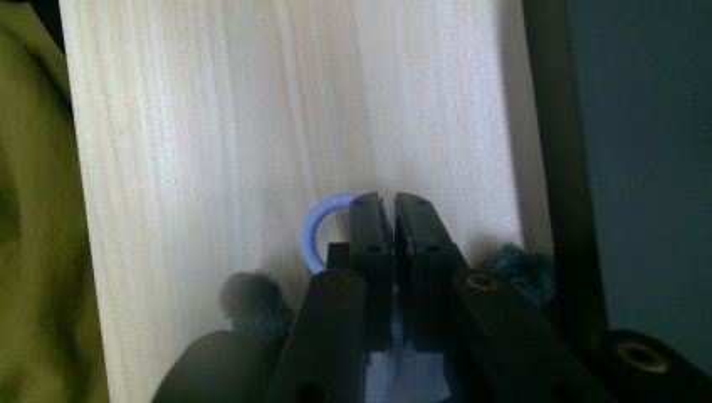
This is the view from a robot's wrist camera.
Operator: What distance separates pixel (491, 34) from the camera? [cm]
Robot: 11.7
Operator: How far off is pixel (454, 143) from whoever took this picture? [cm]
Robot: 11.9
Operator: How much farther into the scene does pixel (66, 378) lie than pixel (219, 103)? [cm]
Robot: 5.8
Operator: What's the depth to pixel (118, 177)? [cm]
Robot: 13.3
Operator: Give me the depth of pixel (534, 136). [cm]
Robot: 11.5
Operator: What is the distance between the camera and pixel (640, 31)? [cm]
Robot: 11.0
